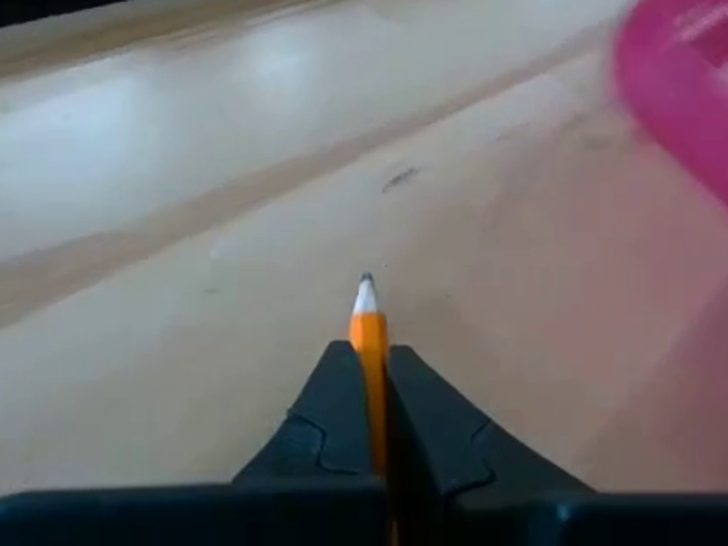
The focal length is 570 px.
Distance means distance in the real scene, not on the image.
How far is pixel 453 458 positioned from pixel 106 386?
0.07 meters

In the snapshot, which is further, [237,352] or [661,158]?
[661,158]

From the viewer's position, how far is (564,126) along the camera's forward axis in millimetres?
196

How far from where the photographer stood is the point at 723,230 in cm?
17.9

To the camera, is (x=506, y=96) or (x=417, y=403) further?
(x=506, y=96)

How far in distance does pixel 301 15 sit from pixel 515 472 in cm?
18.4

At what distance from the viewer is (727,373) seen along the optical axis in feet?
0.46

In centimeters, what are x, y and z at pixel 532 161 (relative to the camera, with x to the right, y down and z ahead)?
(5.1, -3.4, 17.8)

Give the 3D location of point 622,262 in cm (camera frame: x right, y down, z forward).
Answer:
(7.0, -0.3, 15.8)

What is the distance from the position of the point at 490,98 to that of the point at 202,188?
10.7cm

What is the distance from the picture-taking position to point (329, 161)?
156 mm

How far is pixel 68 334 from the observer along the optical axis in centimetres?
10.7

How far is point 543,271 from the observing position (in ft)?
0.49

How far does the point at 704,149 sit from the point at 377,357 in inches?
6.33

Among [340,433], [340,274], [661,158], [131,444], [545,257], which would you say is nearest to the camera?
[340,433]

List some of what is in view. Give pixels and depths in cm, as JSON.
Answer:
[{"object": "orange pencil", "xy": [371, 338], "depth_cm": 11.1}]

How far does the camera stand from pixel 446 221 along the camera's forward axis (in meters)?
0.15

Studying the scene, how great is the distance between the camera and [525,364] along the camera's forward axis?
129 millimetres
